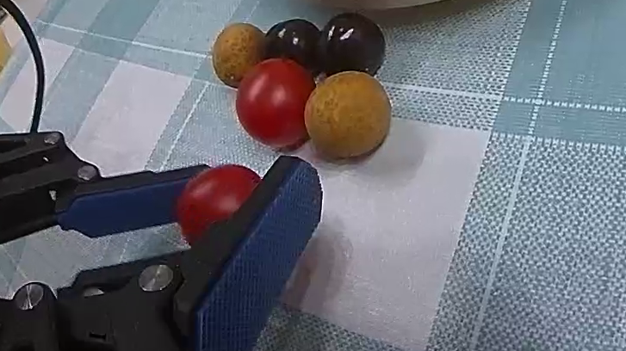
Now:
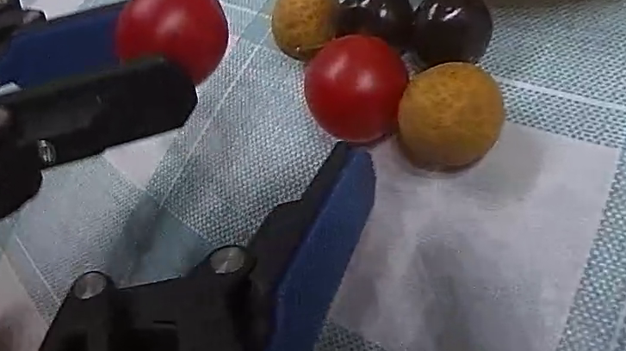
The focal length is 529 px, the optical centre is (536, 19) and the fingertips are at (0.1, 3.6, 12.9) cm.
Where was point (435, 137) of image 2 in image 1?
[329, 132]
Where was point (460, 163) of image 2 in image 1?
[355, 154]
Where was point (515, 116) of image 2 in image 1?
[404, 113]
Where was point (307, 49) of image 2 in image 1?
[239, 77]
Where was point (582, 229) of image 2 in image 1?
[457, 201]
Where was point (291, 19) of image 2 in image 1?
[226, 54]
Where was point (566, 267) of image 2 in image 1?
[443, 234]
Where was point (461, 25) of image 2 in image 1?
[356, 43]
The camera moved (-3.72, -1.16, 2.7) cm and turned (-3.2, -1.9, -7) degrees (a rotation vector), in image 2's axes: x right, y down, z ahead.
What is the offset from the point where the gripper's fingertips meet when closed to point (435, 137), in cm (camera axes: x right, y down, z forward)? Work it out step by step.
In image 1: (329, 132)
Lens distortion: too large to triangulate
Estimated depth ~ 13.1 cm
Right of the camera = (x - centre x) * depth / focal length = (435 - 536) * 13.1 / 529 = -2.5 cm
Down from the camera = (y - centre y) * depth / focal length = (137 - 19) * 13.1 / 529 = 2.9 cm
Offset = (right, down, depth) - fingertips = (-2.5, 2.9, 13.1) - (0.1, 3.6, 12.9) = (-2.6, -0.7, 0.2) cm
Between the fingers? maybe
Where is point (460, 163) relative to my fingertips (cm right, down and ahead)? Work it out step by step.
In image 1: (355, 154)
Lens distortion: too large to triangulate
Estimated depth ~ 13.8 cm
Right of the camera ~ -2.1 cm
Down from the camera ~ 3.9 cm
Offset = (right, down, depth) - fingertips = (-2.1, 3.9, 13.8) - (0.1, 3.6, 12.9) = (-2.2, 0.3, 0.9) cm
Between the fingers? maybe
